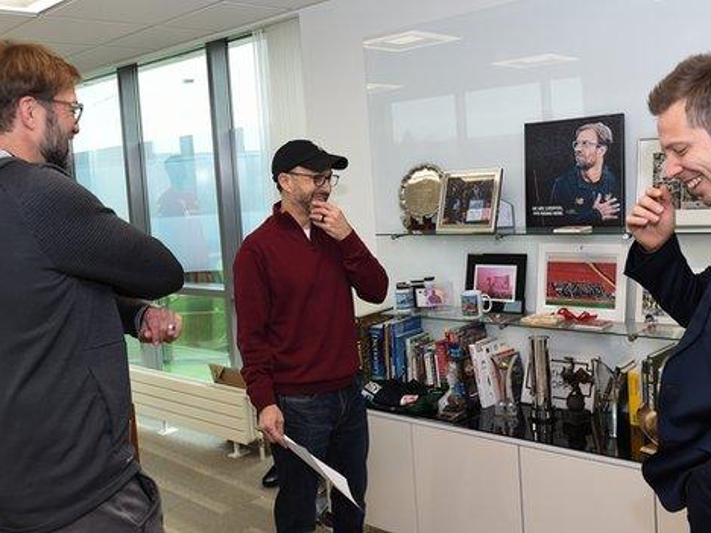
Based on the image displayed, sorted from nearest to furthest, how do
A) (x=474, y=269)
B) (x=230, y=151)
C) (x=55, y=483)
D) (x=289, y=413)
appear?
1. (x=55, y=483)
2. (x=289, y=413)
3. (x=474, y=269)
4. (x=230, y=151)

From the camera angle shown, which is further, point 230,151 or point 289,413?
point 230,151

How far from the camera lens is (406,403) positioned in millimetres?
3152

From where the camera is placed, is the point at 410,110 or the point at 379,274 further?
the point at 410,110

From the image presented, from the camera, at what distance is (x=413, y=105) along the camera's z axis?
3398mm

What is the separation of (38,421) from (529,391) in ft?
6.99

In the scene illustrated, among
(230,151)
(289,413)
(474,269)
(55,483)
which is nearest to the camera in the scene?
(55,483)

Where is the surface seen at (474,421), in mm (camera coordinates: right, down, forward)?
(498, 647, 2944)

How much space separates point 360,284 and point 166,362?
3554 millimetres

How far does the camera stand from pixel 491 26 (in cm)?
304

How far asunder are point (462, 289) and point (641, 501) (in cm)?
125

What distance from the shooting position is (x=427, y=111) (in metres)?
3.34

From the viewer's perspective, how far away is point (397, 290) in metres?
3.44

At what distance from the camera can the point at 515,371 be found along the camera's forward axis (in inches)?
121

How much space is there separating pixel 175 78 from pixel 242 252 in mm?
3037

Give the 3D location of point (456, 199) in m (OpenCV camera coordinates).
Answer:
(0.46, -0.30, 3.19)

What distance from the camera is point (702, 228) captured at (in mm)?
2506

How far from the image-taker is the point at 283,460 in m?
2.59

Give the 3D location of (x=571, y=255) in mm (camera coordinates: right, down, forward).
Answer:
(899, -44, 2920)

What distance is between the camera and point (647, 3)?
8.51 ft

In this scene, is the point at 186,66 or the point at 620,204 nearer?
the point at 620,204

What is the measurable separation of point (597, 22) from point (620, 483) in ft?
5.69

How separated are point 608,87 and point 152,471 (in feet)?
11.4
